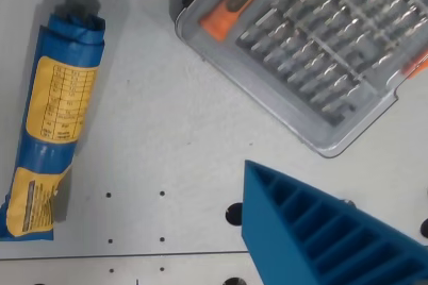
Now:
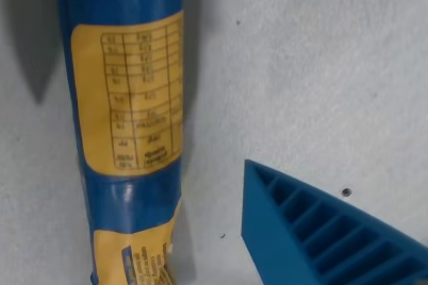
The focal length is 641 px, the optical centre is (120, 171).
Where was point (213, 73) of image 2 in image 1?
[108, 104]
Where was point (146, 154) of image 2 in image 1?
[58, 133]
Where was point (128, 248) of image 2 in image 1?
[33, 181]
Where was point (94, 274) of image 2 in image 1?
[8, 194]
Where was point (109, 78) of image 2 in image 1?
[51, 87]
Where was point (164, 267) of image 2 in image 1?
[49, 199]
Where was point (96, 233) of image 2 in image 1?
[18, 168]
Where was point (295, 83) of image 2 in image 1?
[149, 123]
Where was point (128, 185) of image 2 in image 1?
[44, 146]
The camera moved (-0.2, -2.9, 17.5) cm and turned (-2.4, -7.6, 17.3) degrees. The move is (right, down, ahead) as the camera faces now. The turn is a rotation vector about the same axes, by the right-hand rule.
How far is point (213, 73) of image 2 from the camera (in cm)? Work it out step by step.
In image 1: (108, 104)
Lens distortion: small
Without the rotation = (108, 104) rotated by (2.4, 7.6, -17.3) degrees = (169, 71)
Parallax in x = 169 - 213 = -44 px
Pixels from centre = 169 - 120 = 49 px
Depth = (focal length * move right - pixels from centre * move ahead) / parallax = (641 * (-0.2) - 49 * 17.5) / (-44) = (-128.2 - 857.5) / (-44) = -985.7 / (-44) = 22.4 cm
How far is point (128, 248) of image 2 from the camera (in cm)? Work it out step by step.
In image 1: (33, 181)
Lens distortion: small
Without the rotation = (33, 181) rotated by (2.4, 7.6, -17.3) degrees = (120, 167)
Parallax in y = 167 - 248 = -81 px
Pixels from centre = 167 - 171 = -4 px
Depth = (focal length * move down - pixels from centre * move ahead) / parallax = (641 * (-2.9) - (-4) * 17.5) / (-81) = (-1858.9 - (-70)) / (-81) = -1788.9 / (-81) = 22.1 cm
